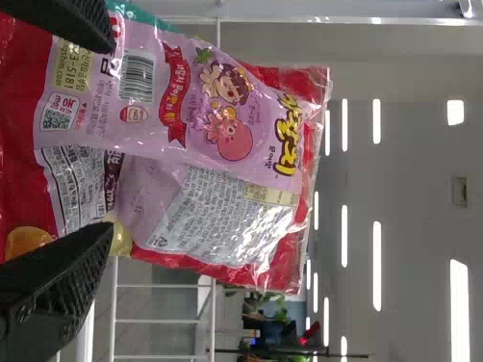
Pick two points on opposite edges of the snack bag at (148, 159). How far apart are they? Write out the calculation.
True size ≈ 14.1 cm
Edge pixels: (144, 259), (154, 18)
Size in the image = √((154 − 144)² + (259 − 18)²) = 241 px
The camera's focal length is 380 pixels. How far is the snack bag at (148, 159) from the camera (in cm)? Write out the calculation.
Distance from the camera = focal length × true size / size in the image = 380 × 14.1 / 241 = 22.2 cm
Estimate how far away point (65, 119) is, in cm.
17.6
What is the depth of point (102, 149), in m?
0.19
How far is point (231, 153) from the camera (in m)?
0.22
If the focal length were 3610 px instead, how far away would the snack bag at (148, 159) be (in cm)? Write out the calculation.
Distance from the camera = focal length × true size / size in the image = 3610 × 14.1 / 241 = 211.2 cm
